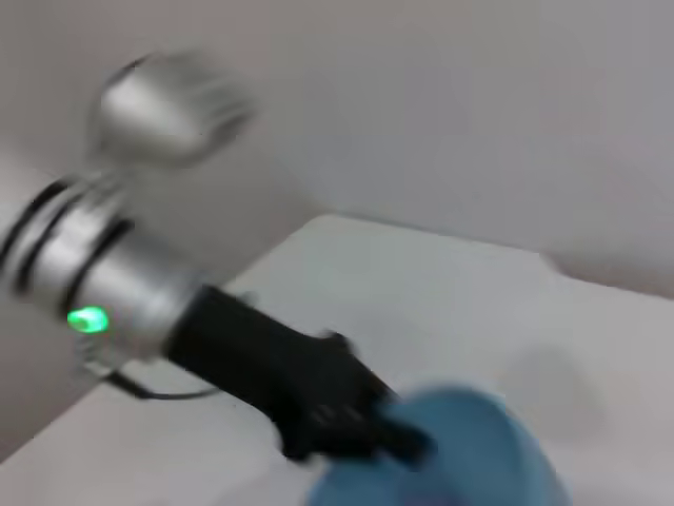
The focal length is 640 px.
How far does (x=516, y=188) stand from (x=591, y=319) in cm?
14.0

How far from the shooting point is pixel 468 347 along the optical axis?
518mm

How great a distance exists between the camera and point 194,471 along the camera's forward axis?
0.532 metres

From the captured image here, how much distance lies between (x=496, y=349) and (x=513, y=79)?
209 mm

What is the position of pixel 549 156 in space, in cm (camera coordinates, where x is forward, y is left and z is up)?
(51.3, -16.4, 7.8)

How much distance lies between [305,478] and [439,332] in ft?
0.546

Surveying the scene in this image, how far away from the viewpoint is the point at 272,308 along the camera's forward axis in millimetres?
708

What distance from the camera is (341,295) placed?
668 millimetres

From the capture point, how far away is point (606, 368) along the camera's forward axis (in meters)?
0.438

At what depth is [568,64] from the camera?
44.6 cm

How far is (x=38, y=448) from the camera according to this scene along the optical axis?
26.50 inches

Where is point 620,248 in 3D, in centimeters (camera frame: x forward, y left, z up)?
(51.2, -22.0, 0.5)

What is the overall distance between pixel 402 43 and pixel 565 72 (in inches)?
6.72

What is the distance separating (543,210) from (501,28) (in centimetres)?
16.3

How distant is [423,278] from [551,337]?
0.170 metres

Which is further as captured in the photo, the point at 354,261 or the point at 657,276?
the point at 354,261

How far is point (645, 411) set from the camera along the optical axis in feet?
1.295

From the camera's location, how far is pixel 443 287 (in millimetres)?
605

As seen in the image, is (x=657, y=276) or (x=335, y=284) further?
(x=335, y=284)

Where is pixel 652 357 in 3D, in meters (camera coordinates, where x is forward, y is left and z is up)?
(0.429, -0.205, -0.069)

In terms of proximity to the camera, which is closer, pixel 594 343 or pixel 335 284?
pixel 594 343
